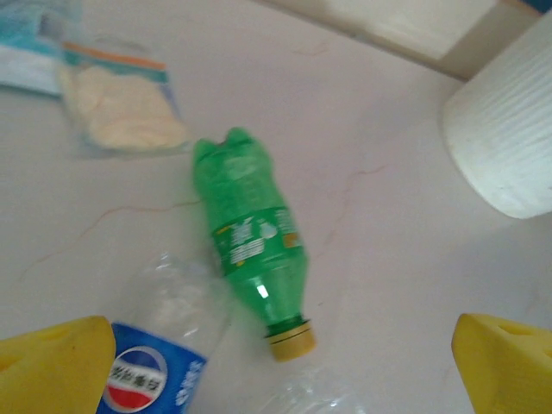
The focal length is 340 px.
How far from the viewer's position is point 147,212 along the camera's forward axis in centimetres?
24.5

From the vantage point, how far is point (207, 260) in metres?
0.25

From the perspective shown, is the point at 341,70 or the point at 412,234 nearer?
the point at 412,234

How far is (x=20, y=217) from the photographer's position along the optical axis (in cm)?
20.7

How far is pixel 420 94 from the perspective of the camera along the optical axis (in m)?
0.51

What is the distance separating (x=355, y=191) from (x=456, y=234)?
15.0cm

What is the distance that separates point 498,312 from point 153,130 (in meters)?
0.41

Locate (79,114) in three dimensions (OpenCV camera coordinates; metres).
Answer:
(-0.141, -0.066, 0.240)

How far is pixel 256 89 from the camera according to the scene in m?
0.35

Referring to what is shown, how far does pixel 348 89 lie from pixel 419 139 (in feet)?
0.40

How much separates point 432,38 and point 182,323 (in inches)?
23.60

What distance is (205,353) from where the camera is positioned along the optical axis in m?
0.18

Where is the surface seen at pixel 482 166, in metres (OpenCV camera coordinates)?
(0.271, -0.052, 0.443)

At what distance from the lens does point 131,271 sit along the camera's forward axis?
0.22m

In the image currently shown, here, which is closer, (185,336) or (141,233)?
(185,336)

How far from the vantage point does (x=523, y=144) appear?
398 mm

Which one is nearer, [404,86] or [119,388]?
[119,388]

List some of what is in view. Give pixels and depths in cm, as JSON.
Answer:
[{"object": "blue label", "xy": [155, 371], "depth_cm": 15.7}, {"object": "yellow cap", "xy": [292, 341], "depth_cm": 21.1}]
